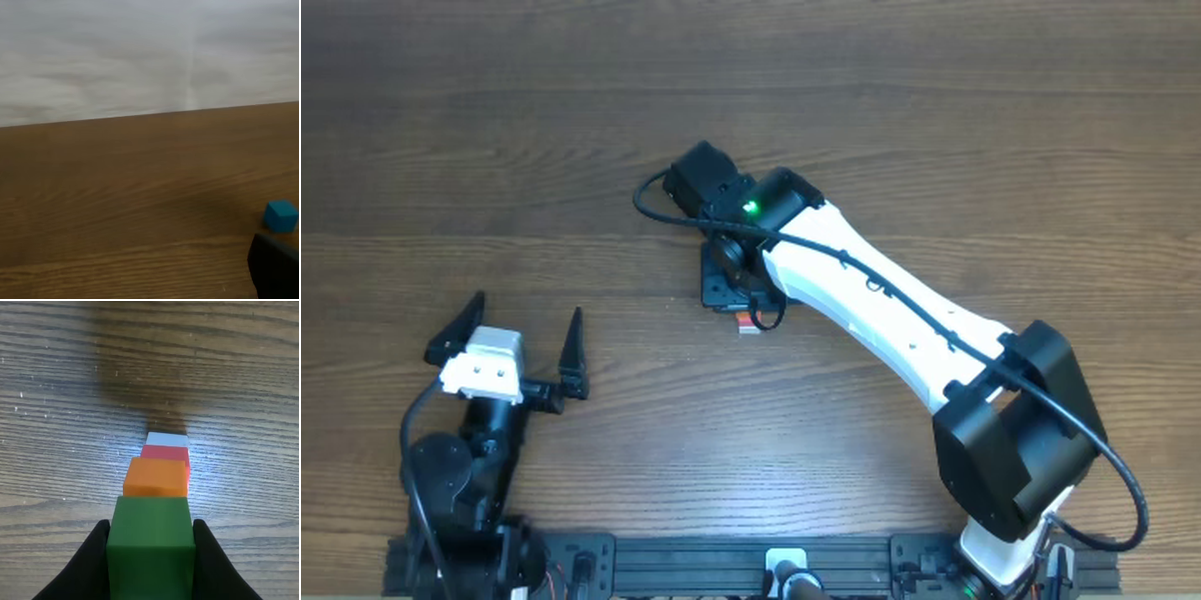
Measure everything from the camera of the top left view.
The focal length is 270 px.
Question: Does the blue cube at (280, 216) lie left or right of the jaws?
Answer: right

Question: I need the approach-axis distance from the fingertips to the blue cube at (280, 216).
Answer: ~0.185 m

